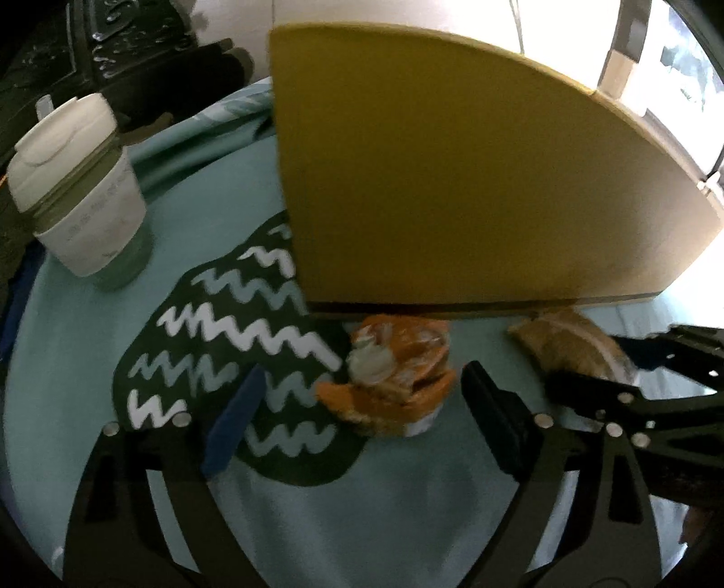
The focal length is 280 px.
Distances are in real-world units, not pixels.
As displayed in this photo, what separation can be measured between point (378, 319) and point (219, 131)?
0.21 meters

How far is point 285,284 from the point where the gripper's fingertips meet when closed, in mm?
55

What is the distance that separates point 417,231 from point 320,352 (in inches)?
2.84

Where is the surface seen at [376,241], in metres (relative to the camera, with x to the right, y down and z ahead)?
(0.005, -0.015, 0.089)

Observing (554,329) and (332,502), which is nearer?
(332,502)

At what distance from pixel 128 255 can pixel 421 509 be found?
8.29 inches

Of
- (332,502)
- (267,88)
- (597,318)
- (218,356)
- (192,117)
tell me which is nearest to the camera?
(332,502)

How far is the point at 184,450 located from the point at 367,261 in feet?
0.28

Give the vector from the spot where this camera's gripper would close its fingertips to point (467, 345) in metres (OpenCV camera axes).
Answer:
(0.054, -0.006, 0.001)

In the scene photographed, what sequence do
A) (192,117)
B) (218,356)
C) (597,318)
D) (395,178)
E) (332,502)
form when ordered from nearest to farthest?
(395,178) < (332,502) < (218,356) < (597,318) < (192,117)

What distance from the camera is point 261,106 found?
0.650ft

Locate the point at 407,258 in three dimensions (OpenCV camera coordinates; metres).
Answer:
(0.016, -0.010, 0.097)

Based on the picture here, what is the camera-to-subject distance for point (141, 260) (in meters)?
0.14

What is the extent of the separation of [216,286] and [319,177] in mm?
96

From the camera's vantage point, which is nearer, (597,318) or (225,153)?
(597,318)

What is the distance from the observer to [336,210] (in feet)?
0.25

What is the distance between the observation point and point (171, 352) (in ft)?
0.38

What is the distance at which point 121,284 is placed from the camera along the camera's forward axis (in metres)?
0.13

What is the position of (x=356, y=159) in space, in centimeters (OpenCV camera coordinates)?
(-0.1, -3.1, 6.3)

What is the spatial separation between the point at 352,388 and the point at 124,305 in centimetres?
15.3

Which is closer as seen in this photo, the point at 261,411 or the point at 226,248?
the point at 261,411

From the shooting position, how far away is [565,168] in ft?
0.20

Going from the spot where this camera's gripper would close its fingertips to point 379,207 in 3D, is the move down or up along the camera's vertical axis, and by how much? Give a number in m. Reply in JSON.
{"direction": "up", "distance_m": 0.057}

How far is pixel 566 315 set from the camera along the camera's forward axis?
12.0 cm

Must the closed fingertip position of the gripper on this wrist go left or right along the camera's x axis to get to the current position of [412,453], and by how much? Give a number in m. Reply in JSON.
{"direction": "right", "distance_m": 0.022}

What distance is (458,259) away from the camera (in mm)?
97

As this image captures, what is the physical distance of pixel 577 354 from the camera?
0.323 feet
